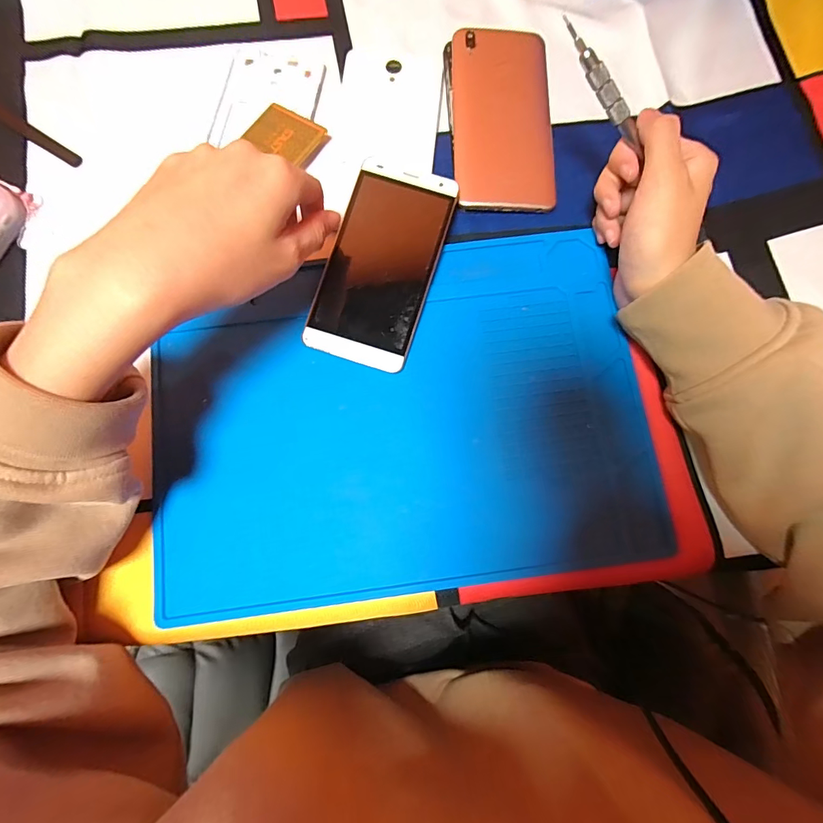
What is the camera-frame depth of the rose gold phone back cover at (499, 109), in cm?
30.6
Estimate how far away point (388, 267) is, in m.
0.273
